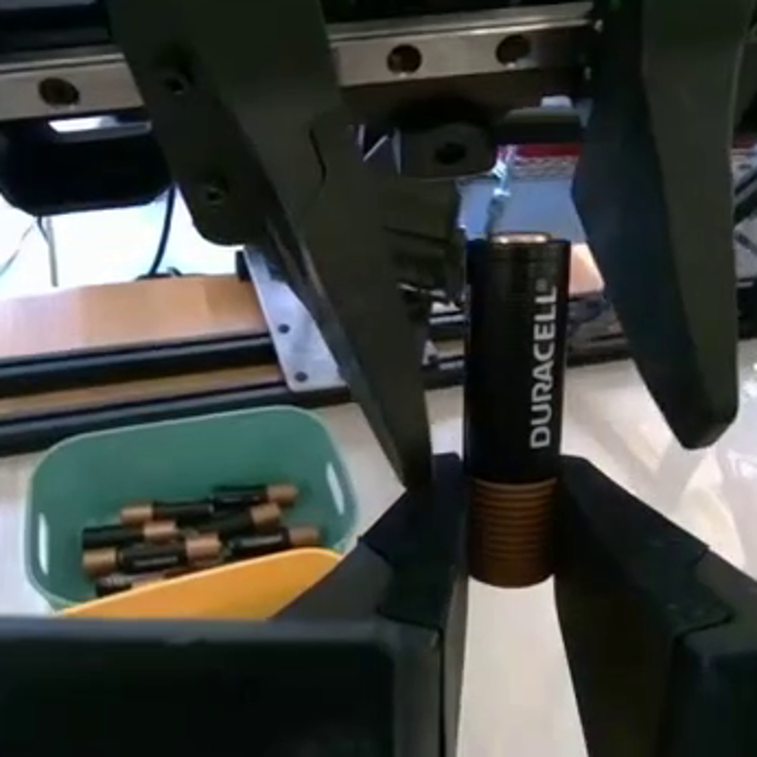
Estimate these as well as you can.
Q1. Quick one: in the image, is the green tray at pixel column 114, row 469 right of the black-and-copper Duracell battery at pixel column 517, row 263 or left of it?
A1. Left.

Q2. Is the black-and-copper Duracell battery located up or down from the green tray at pixel column 114, row 469, as seen in the picture?
A2. Up.

Q3. Can you confirm whether the black-and-copper Duracell battery is narrower than 3 centimetres? True or false?
A3. True.

Q4. The green tray at pixel column 114, row 469 is the goal; which way does the black-and-copper Duracell battery move relative to the camera: farther or closer?
A4. Farther.

